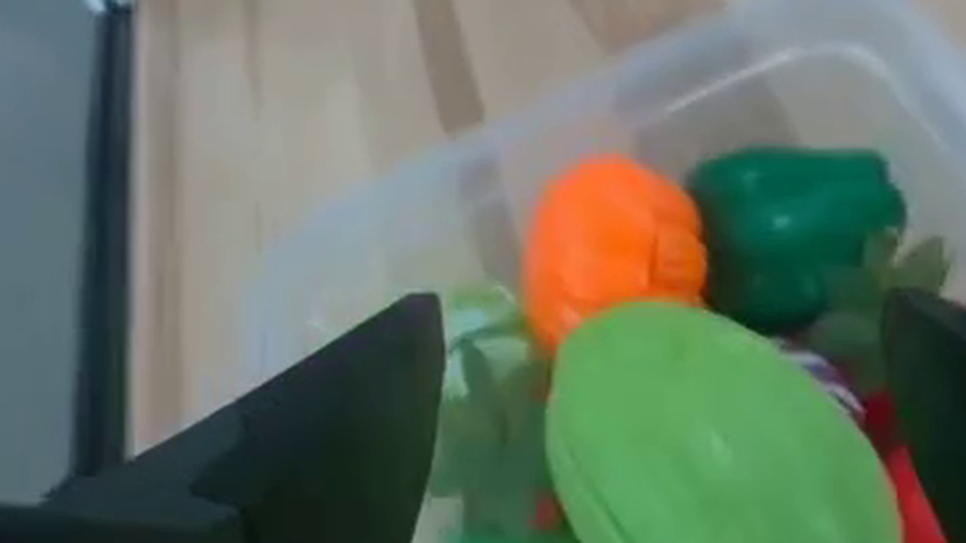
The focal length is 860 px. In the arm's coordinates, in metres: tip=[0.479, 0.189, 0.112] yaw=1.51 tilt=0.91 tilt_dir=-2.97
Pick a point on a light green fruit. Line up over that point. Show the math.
Light green fruit: at (726, 462)
Going straight down, the gripper lands at: (711, 399)
Gap right in the picture ~ 0.002 m
Gap up in the picture ~ -0.011 m
Picture right, in the arm's axes = (cos(yaw), sin(yaw)) = (cos(1.51), sin(1.51)) = (0.061, 0.998)
Picture up, in the arm's axes = (-sin(yaw), cos(yaw)) = (-0.998, 0.061)
Move = gap right * picture right + gap up * picture up = 0.002 * (0.061, 0.998) + (-0.011) * (-0.998, 0.061) = (0.011, 0.001) m
Goal = tip + move = (0.479, 0.189) + (0.011, 0.001) = (0.490, 0.190) m
Length of the move = sqrt(0.011**2 + 0.001**2) = 0.011 m
Lined up to begin with (within 0.02 m)? 0.011 < 0.02, so yes
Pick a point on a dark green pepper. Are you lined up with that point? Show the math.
Dark green pepper: at (797, 223)
Going straight down, the gripper lands at: (711, 399)
Gap right in the picture ~ 0.017 m
Gap up in the picture ~ 0.049 m
Picture right, in the arm's axes = (cos(yaw), sin(yaw)) = (cos(1.51), sin(1.51)) = (0.061, 0.998)
Picture up, in the arm's axes = (-sin(yaw), cos(yaw)) = (-0.998, 0.061)
Move = gap right * picture right + gap up * picture up = 0.017 * (0.061, 0.998) + 0.049 * (-0.998, 0.061) = (-0.048, 0.020) m
Goal = tip + move = (0.479, 0.189) + (-0.048, 0.020) = (0.431, 0.209) m
Length of the move = sqrt((-0.048)**2 + 0.020**2) = 0.052 m
Lined up (within 0.02 m)? 0.052 >= 0.02, so no
